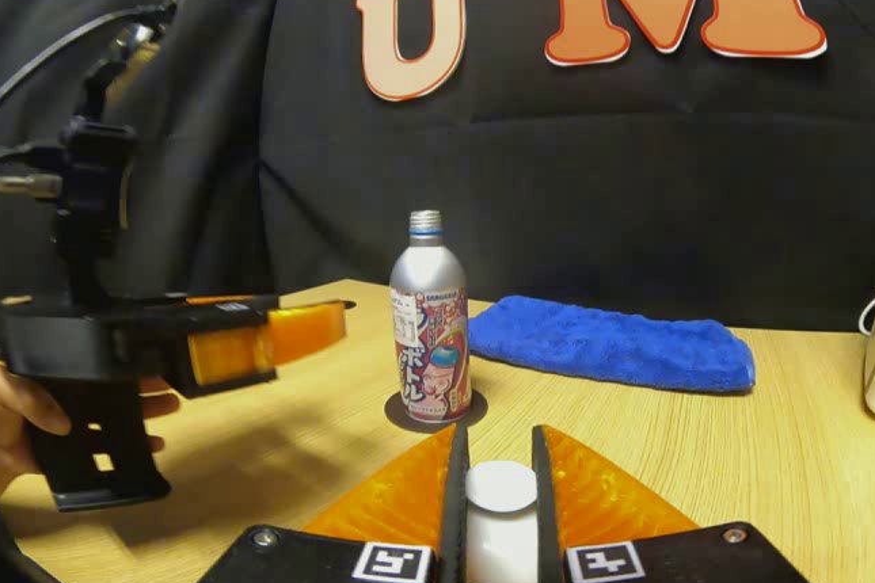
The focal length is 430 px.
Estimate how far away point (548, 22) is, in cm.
50.6
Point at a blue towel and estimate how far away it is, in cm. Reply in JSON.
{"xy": [560, 338], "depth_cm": 48.2}
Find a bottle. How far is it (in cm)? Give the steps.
Pixel: (428, 281)
Opposite edges: (393, 320), (466, 314)
Size in pixels = sqrt((466 - 393)**2 + (320 - 314)**2) = 73 px
Real size ~ 5.4 cm
Distance from the camera = focal length * real size / size in pixels = 430 * 5.4 / 73 = 31.8 cm
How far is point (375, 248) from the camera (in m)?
0.756
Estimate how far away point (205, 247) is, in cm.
77.8
